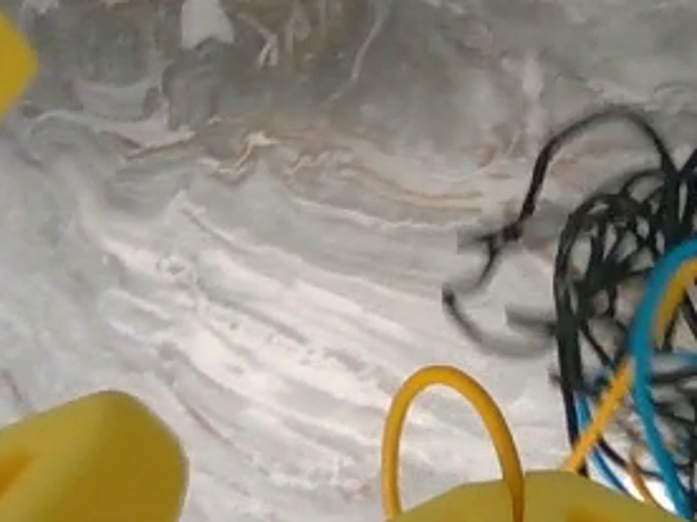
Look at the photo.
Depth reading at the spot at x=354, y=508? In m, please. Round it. 0.25 m
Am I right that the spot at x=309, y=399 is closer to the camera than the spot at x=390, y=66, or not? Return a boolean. False
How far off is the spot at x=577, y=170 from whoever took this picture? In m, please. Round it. 0.19 m
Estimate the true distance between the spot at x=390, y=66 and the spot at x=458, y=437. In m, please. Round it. 0.08 m
